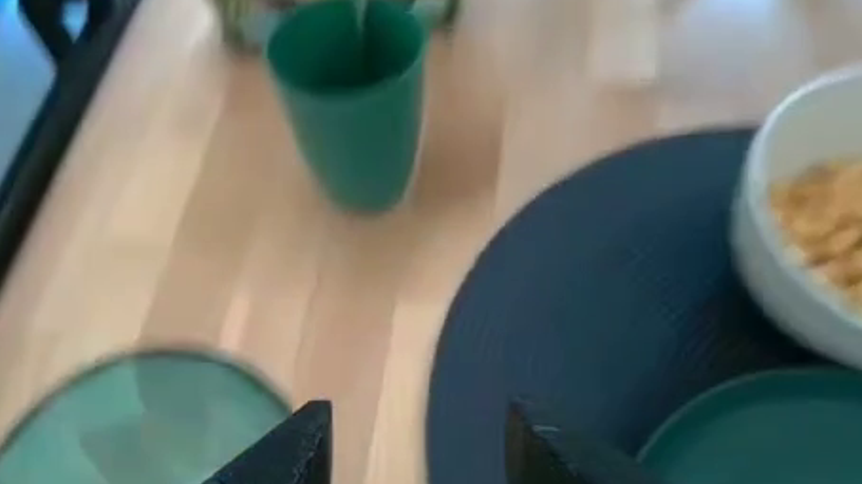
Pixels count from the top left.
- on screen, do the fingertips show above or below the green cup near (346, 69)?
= below
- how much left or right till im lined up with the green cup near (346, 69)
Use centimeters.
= left 1.8
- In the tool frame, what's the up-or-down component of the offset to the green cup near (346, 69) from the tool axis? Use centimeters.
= up 6.8
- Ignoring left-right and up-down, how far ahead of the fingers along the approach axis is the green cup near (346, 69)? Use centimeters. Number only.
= 26.8
